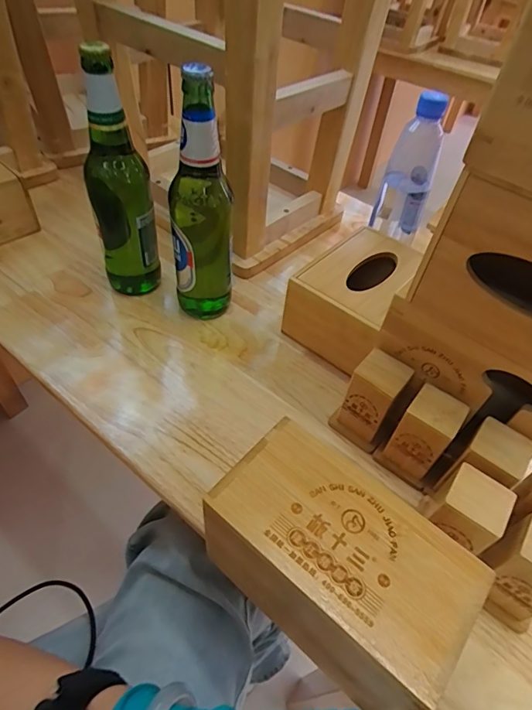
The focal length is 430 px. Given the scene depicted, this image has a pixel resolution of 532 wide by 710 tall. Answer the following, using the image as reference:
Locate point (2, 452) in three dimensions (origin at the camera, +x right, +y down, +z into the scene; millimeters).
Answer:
(-725, 267, 1185)

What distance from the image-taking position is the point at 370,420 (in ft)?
1.347

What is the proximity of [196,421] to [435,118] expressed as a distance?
0.442 metres

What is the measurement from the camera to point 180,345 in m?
0.510

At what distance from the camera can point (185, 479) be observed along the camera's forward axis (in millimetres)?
401

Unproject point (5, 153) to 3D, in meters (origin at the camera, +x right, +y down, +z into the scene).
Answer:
(-0.395, -0.306, 0.654)

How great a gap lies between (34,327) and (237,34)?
377 mm

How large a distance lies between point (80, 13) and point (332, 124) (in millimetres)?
385

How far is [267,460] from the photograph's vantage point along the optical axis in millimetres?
290

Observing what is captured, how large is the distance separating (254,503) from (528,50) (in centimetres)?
29.7

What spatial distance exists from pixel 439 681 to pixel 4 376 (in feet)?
3.860

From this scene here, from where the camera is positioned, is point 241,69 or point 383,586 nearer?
point 383,586

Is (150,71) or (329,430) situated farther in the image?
(150,71)

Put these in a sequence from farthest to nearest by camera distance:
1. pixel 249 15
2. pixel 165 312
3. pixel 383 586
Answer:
pixel 165 312 → pixel 249 15 → pixel 383 586

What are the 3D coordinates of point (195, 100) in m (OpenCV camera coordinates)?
(-0.066, -0.237, 0.401)

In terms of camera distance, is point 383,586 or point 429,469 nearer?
point 383,586

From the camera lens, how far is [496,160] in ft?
0.873

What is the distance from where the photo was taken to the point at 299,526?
10.31 inches

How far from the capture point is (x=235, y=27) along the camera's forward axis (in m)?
0.402

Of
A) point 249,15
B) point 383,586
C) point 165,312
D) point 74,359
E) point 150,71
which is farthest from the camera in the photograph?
point 150,71

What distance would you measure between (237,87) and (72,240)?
0.325 metres

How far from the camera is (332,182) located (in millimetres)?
657

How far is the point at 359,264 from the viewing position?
1.653 ft
